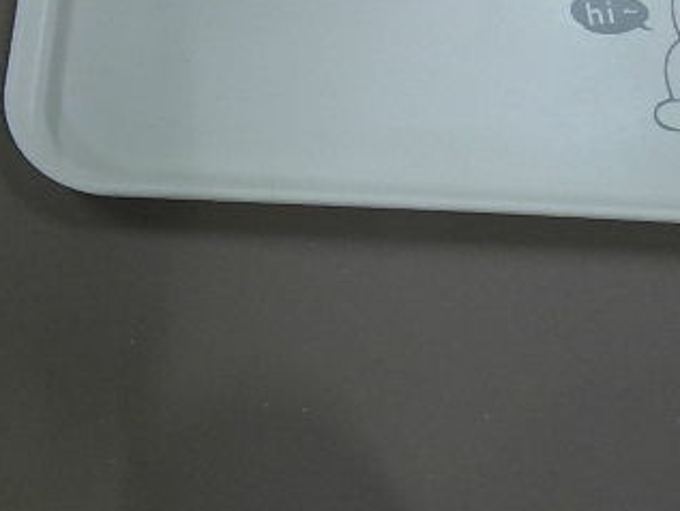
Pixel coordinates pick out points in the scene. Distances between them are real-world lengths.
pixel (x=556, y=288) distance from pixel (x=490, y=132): 5.8 cm.
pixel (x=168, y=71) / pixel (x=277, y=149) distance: 4.6 cm.
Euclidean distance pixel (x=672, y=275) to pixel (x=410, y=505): 11.5 cm.
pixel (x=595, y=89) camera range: 34.4 cm.
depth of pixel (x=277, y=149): 33.1 cm.
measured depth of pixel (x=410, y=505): 30.9 cm.
